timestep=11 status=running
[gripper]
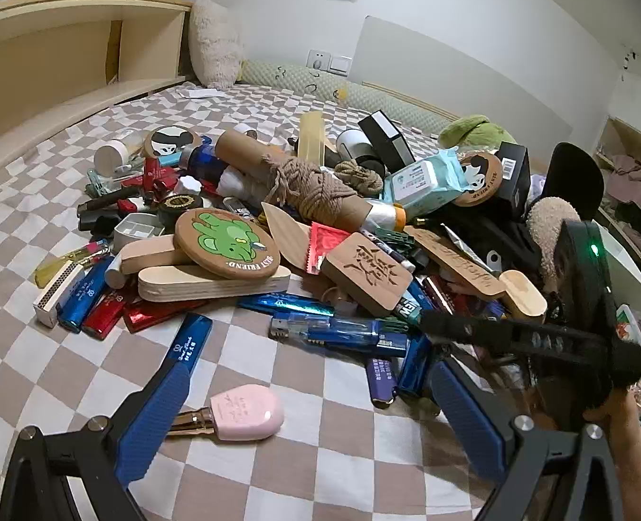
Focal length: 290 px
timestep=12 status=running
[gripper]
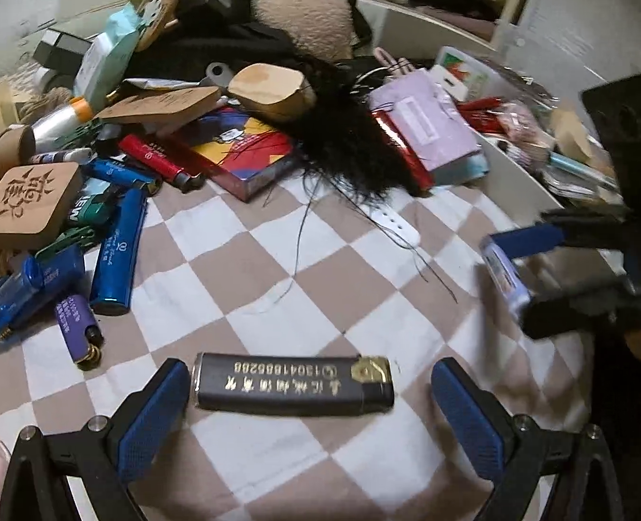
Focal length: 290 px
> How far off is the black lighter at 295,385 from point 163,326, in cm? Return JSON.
{"estimate_cm": 6.7}
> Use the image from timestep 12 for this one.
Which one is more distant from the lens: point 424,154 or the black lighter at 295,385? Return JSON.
{"estimate": "point 424,154"}
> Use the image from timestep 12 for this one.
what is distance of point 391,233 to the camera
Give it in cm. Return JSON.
{"estimate_cm": 17.5}
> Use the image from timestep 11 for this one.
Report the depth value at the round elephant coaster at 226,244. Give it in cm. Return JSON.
{"estimate_cm": 23.0}
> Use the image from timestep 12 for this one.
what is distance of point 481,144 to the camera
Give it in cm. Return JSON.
{"estimate_cm": 21.7}
